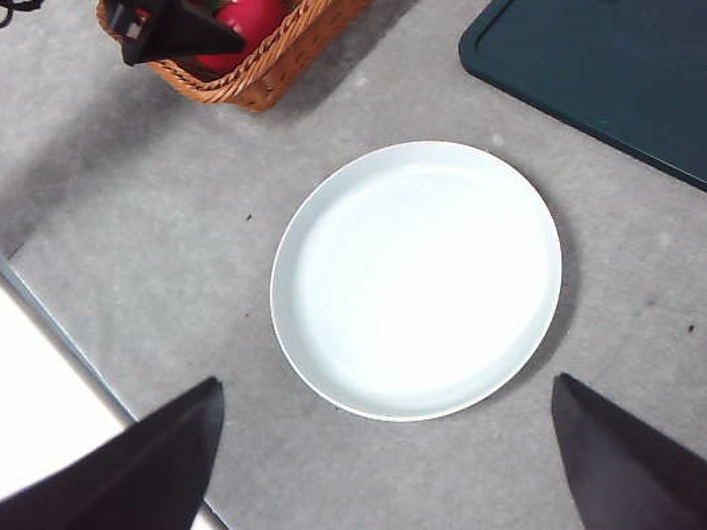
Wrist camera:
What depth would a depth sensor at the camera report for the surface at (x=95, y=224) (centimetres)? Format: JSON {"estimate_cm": 50.1}
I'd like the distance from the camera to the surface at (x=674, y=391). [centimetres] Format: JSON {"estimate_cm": 31.4}
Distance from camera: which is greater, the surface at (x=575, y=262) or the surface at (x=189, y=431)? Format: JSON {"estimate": "surface at (x=575, y=262)"}
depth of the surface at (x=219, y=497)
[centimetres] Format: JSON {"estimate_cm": 37.7}
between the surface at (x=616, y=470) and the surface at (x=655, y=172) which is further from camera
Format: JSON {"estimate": "surface at (x=655, y=172)"}
